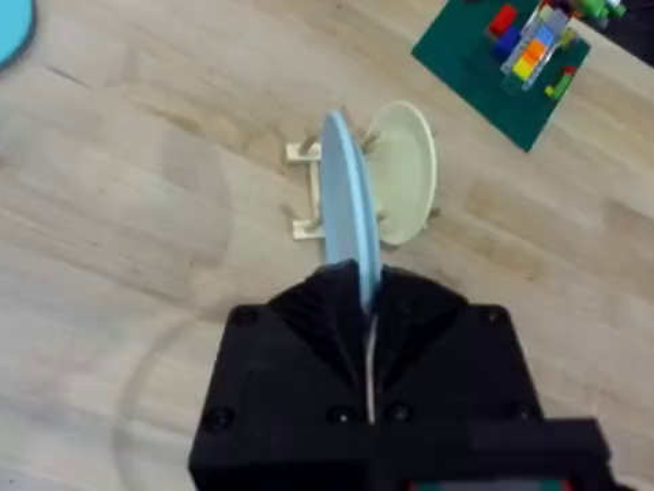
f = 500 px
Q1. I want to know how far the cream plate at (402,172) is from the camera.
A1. Approximately 383 millimetres.

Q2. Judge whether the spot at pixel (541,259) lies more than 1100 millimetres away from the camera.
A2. No.

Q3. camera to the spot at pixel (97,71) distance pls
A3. Approximately 418 millimetres.

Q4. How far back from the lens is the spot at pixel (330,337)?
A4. Approximately 144 millimetres.

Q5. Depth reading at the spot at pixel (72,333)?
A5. Approximately 395 millimetres.

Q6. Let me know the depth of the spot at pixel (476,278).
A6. Approximately 481 millimetres.

